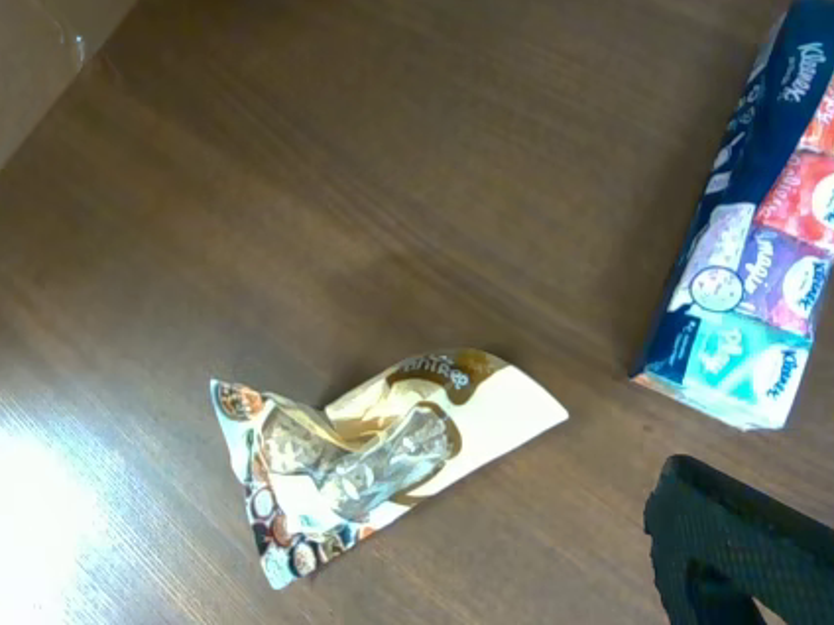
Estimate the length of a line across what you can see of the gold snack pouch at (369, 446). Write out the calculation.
Physical span ~ 19.6 cm
Edge pixels: (243, 485), (546, 392)
Span in pixels = sqrt((546 - 243)**2 + (485 - 392)**2) = 317 px
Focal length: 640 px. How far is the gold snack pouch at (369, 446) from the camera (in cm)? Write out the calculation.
Depth = focal length * physical span / span in pixels = 640 * 19.6 / 317 = 39.6 cm
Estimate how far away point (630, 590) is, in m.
0.38
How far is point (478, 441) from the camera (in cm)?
39.6
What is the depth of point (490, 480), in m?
0.41
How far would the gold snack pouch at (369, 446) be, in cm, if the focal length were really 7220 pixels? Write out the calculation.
Depth = focal length * physical span / span in pixels = 7220 * 19.6 / 317 = 446.4 cm
